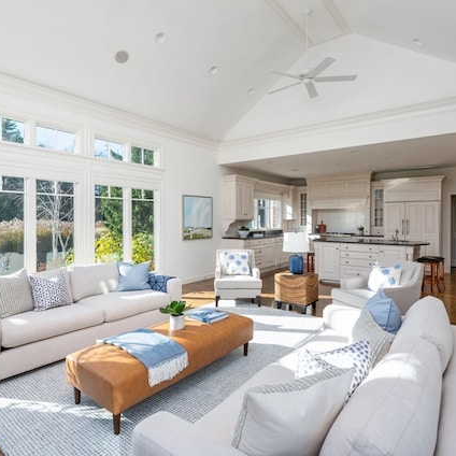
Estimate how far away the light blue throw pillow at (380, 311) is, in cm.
215.8
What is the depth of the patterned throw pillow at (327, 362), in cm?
151.2
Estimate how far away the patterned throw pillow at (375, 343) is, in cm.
182.7
